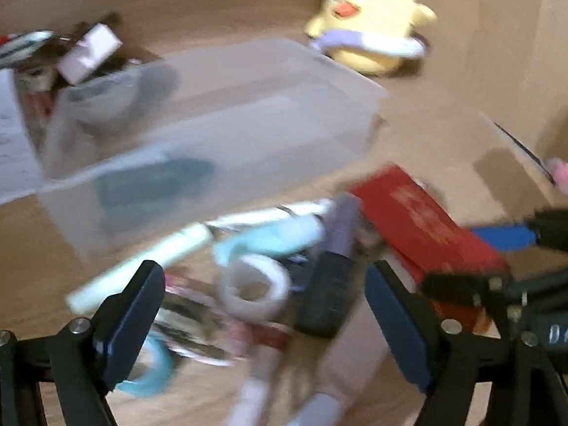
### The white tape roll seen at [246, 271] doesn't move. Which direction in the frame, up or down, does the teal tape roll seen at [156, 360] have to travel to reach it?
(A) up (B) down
(A) up

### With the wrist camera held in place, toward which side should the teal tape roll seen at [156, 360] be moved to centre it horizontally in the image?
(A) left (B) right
(B) right

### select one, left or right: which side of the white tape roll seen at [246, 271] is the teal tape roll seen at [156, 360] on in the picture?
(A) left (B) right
(A) left

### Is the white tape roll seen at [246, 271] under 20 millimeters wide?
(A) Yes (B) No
(B) No

